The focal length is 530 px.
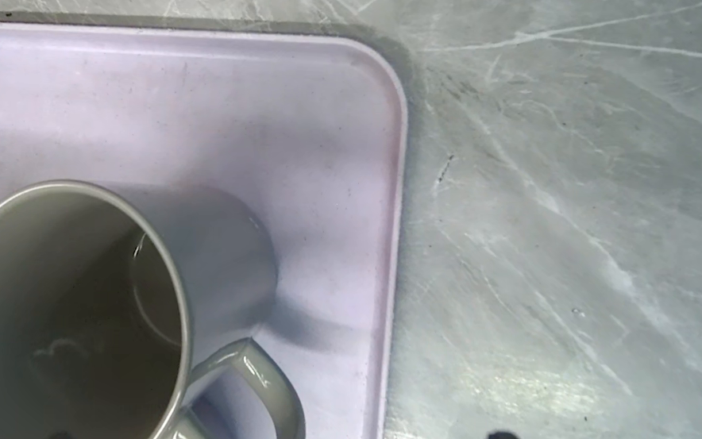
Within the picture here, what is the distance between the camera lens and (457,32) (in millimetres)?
248

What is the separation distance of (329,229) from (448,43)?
97mm

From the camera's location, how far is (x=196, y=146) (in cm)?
25.7

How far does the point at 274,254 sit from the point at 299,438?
0.265 feet

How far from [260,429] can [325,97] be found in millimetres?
149

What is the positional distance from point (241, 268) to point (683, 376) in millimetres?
186

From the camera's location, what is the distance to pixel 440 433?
0.26 metres

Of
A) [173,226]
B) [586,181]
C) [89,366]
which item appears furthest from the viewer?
[586,181]

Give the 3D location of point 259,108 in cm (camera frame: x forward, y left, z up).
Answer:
(25.3, 4.6, 5.1)

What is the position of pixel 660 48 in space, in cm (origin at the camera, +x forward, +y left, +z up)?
(24.2, -13.1, 7.0)

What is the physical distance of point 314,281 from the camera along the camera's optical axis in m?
0.26

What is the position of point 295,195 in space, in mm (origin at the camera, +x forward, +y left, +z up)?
(254, 28, 12)

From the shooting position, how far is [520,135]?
0.813ft

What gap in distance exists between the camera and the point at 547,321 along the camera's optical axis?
250 mm

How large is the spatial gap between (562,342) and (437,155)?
91mm

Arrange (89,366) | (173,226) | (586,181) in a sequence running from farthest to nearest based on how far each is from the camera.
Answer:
(586,181)
(89,366)
(173,226)

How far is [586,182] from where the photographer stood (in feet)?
0.81

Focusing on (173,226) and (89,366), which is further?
(89,366)

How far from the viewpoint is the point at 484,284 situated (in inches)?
9.91

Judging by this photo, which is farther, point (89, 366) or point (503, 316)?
point (503, 316)

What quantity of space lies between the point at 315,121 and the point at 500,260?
0.333ft

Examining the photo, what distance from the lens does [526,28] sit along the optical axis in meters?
0.25
